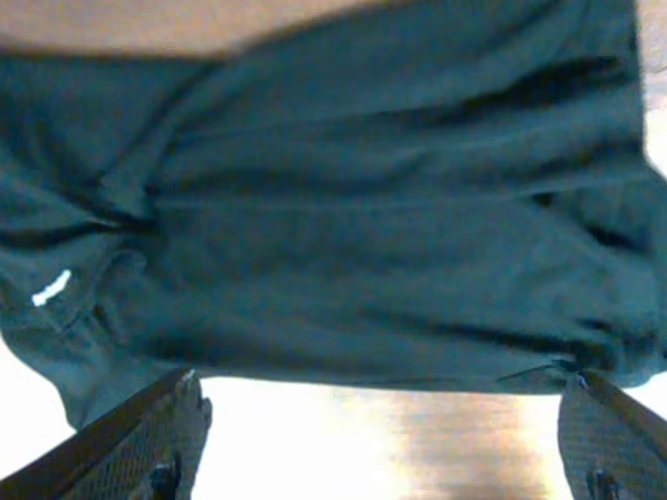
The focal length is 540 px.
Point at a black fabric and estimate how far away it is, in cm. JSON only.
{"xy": [362, 208], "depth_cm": 37.7}
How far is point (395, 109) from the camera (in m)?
0.351
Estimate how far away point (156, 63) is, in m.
0.401
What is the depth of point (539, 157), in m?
0.335
